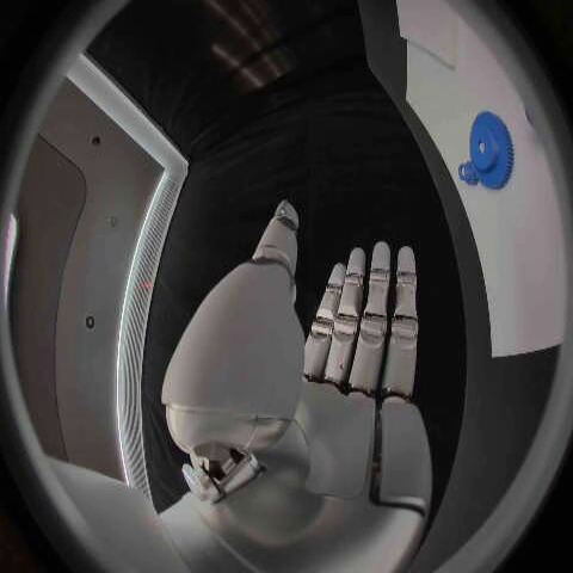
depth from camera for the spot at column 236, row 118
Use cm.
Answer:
It's 100.7 centimeters away.
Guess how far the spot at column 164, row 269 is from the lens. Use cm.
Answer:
The camera is 102.5 centimeters from the spot at column 164, row 269.
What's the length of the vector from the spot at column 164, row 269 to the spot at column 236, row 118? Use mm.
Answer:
That's roughly 1112 millimeters.
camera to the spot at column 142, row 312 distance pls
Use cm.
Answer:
100.9 centimeters from the camera.
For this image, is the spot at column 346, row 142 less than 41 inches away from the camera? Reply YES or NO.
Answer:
YES
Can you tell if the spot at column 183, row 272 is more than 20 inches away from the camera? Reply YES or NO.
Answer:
YES
